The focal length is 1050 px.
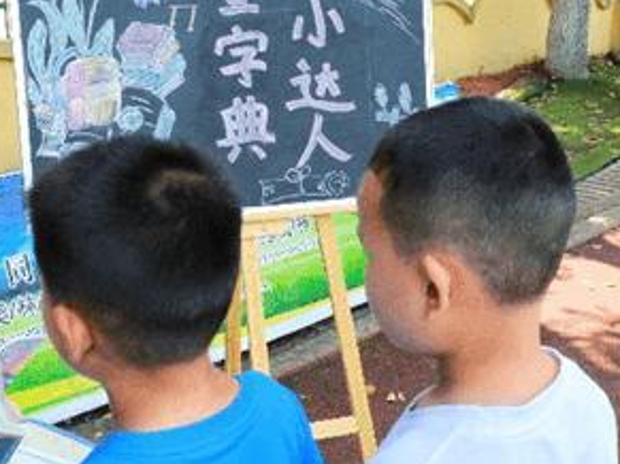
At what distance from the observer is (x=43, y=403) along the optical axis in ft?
12.2

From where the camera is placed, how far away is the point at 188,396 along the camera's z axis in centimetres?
134

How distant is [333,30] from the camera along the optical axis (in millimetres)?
3290

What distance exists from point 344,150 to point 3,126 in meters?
2.57

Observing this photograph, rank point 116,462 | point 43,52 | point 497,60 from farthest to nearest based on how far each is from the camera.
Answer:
point 497,60, point 43,52, point 116,462

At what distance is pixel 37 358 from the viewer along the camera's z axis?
3.73 m

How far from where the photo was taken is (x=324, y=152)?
131 inches

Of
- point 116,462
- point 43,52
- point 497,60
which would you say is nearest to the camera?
point 116,462

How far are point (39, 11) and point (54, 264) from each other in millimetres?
1802

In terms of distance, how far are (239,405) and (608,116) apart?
7956mm

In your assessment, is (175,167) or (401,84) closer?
(175,167)

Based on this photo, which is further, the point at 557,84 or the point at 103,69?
the point at 557,84

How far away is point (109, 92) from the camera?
9.98 ft

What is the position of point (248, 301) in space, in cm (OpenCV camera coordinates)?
(-18, 20, 308)

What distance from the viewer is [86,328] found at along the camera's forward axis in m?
1.33

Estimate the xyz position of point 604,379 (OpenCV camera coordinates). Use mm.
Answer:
(1219, 615, 4442)

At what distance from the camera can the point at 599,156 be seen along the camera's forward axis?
782 centimetres

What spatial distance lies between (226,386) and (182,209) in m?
0.25

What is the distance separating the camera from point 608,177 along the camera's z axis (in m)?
7.36

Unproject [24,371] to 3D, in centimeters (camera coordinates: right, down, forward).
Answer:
(-102, 50, 369)

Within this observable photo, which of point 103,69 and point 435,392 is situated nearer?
point 435,392

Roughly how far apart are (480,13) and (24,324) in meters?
6.24

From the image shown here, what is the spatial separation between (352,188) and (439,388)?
1.93 meters
